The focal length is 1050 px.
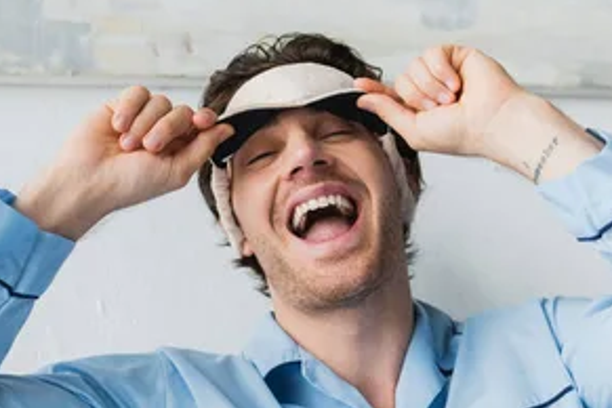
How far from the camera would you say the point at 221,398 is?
0.97 m

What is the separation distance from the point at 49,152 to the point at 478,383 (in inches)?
22.6

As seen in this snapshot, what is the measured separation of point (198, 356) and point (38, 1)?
505mm

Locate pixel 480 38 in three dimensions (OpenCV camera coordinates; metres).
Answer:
(0.23, -0.22, 1.39)

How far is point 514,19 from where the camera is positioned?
1.41 meters

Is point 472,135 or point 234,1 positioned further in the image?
point 234,1

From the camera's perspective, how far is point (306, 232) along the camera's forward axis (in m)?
1.06

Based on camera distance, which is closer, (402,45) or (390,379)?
(390,379)

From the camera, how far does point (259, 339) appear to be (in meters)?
1.06

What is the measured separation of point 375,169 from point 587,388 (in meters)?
0.31

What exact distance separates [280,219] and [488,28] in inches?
19.9

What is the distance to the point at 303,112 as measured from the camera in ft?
3.53

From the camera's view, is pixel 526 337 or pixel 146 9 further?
pixel 146 9

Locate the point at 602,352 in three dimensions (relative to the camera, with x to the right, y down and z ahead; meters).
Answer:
(0.28, 0.14, 0.96)

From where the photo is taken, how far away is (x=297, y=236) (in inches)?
41.3

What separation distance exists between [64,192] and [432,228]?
0.54m

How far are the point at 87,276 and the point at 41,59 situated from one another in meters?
0.26

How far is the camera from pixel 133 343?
1189 mm

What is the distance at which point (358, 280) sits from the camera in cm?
102

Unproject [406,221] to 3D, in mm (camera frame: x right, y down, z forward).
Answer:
(114, 20, 1179)

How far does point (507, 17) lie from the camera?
1.41m
